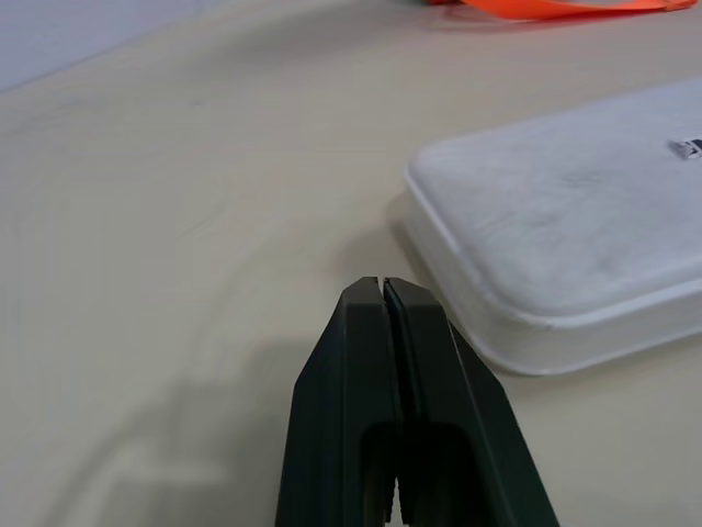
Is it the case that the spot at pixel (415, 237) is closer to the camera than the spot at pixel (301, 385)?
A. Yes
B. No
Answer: B.
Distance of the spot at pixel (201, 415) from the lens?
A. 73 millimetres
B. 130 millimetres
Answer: B.
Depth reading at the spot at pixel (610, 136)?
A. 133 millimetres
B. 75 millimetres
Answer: A.
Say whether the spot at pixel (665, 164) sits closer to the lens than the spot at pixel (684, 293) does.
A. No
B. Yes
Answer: A.
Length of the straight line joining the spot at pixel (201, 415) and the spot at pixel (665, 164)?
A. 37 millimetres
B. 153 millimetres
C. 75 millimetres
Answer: B.
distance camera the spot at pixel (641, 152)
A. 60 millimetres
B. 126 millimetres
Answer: B.
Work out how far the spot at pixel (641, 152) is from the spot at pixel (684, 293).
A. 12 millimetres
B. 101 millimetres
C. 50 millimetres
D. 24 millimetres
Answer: C.
